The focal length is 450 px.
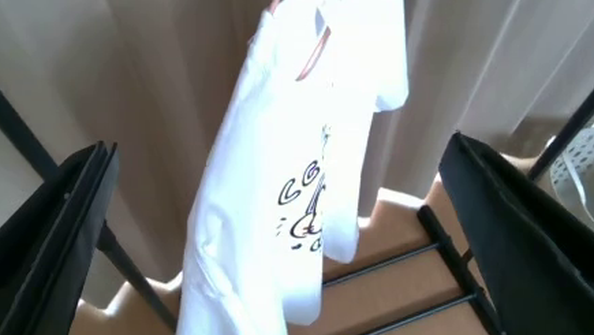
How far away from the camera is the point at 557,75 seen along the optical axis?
1162 mm

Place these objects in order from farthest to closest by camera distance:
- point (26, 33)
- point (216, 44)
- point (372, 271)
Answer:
point (372, 271) → point (216, 44) → point (26, 33)

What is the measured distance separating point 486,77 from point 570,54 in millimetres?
207

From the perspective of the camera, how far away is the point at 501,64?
41.31 inches

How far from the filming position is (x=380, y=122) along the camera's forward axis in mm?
1054

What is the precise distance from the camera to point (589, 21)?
100.8 centimetres

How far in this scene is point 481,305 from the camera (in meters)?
1.262

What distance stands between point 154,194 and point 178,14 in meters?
0.465

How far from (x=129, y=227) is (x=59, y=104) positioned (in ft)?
1.400

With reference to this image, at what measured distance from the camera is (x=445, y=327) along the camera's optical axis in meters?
1.251

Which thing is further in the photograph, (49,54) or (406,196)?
(406,196)

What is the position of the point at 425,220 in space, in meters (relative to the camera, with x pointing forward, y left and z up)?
(1.434, -0.395, -0.166)

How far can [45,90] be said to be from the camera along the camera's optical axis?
2.119 ft

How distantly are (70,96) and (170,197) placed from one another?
38.9cm

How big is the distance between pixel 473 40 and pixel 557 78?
382mm

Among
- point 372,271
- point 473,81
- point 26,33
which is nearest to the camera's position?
point 26,33

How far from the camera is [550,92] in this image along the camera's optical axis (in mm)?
1209

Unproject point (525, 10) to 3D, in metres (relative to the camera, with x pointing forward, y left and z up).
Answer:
(0.919, -0.441, 0.307)

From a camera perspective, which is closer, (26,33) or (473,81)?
(26,33)

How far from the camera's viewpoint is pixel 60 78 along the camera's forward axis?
642 millimetres

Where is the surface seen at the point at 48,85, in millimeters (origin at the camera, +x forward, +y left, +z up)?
(640, 380, 126)

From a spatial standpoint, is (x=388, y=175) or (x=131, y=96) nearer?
(x=131, y=96)

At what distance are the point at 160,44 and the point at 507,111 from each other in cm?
94.0
